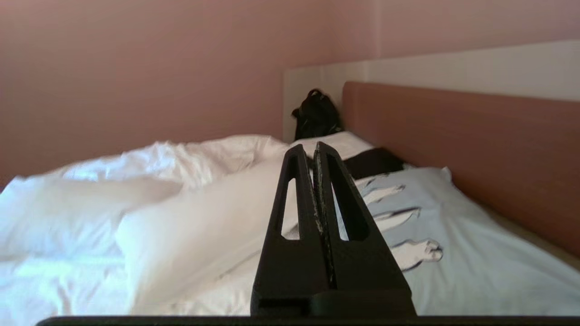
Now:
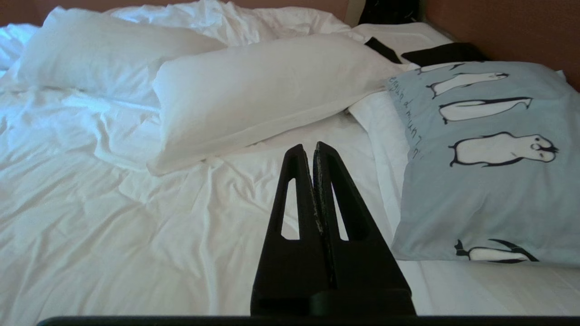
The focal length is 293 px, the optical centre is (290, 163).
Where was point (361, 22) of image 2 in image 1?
[296, 138]
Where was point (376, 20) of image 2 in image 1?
[308, 135]
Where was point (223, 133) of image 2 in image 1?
[189, 274]
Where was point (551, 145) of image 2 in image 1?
[438, 245]
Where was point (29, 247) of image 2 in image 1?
out of view
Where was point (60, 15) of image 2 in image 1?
[18, 187]
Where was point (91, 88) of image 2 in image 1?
[49, 251]
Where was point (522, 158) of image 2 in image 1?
[422, 261]
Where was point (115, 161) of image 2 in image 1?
out of view
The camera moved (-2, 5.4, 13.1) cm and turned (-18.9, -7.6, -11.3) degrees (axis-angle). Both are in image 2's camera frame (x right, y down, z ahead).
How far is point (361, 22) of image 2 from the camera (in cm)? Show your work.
In image 1: (296, 138)
Lens distortion: small
Corrected for the turn = (296, 138) rotated by (18.9, 7.6, 11.3) degrees = (353, 39)
Shift in y = 39 - 22 = 17 px
Pixels from centre = 39 - 163 = -124 px
Depth = (focal length * move down - pixels from centre * move ahead) / shift = (293 * 5.4 - (-124) * 13.1) / 17 = (1582.2 - (-1624.4)) / 17 = 3206.6 / 17 = 188.6 cm
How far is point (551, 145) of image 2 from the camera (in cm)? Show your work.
In image 1: (438, 245)
Lens distortion: small
Corrected for the turn = (438, 245) rotated by (18.9, 7.6, 11.3) degrees = (470, 181)
Shift in x = 470 - 551 = -81 px
Pixels from centre = 470 - 290 = 180 px
Depth = (focal length * move right - pixels from centre * move ahead) / shift = (293 * (-2) - 180 * 13.1) / (-81) = (-586 - 2358) / (-81) = -2944 / (-81) = 36.3 cm
